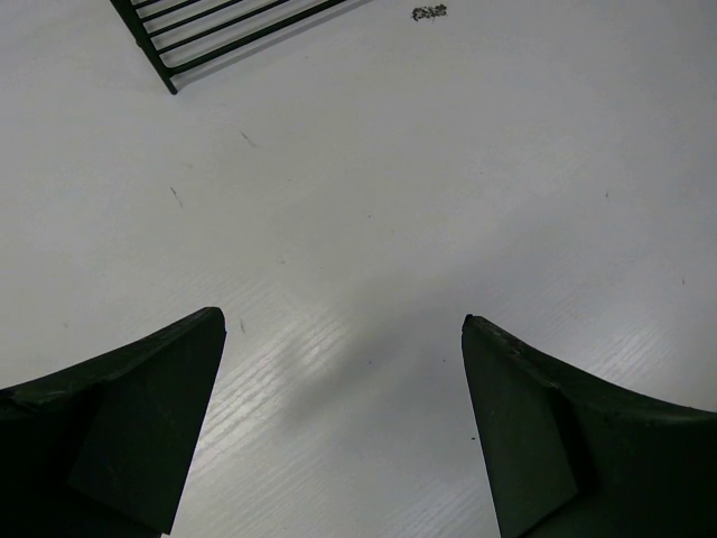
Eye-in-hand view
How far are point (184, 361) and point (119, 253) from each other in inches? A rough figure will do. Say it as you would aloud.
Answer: Eight inches
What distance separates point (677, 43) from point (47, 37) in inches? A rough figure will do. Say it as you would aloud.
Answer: Nineteen inches
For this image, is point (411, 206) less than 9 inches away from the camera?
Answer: Nope
